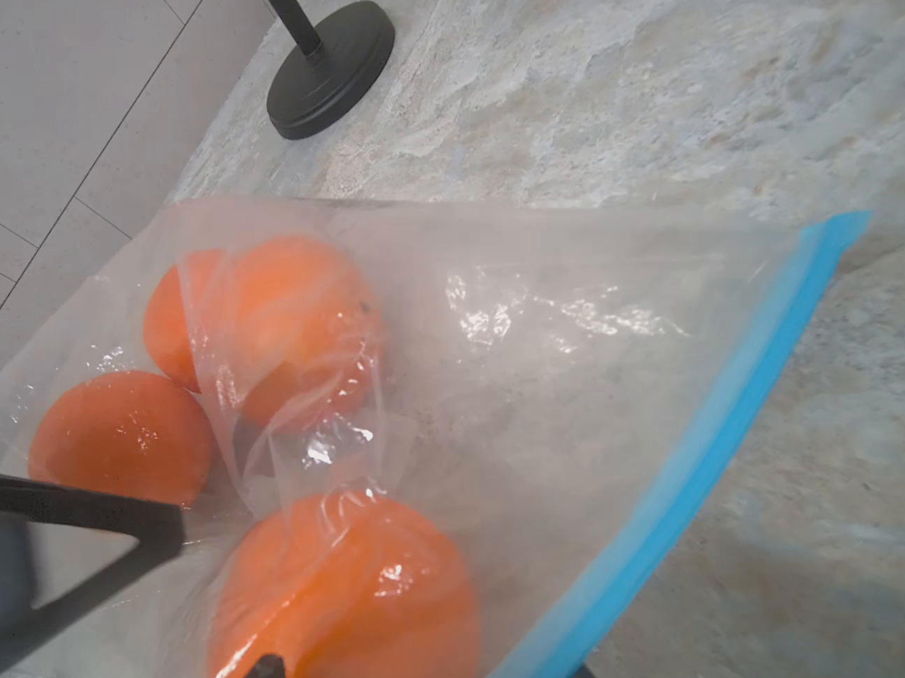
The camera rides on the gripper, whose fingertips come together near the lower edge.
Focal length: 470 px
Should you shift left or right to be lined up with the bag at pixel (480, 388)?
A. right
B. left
A. right
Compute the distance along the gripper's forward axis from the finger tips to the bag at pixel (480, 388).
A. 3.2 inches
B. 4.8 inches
B. 4.8 inches
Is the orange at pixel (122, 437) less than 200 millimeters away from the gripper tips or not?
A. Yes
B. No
A. Yes
